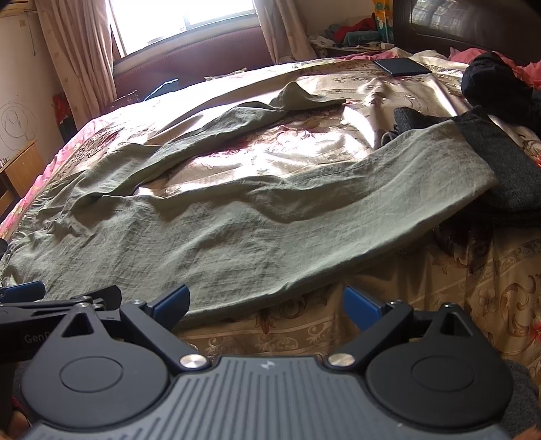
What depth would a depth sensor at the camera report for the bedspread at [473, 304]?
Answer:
15.3 cm
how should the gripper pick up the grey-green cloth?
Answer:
pinch an edge and lift gently
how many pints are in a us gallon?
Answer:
there are 8 pints in a us gallon.
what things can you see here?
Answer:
bed, patterned cover, grey-green cloth, dark fabric items, curtains, window, black gripper
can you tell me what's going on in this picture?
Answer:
a black gripper with blue details is in front of a bed with a shiny patterned cover, where a grey-green piece of cloth is spread out near some dark fabric items.
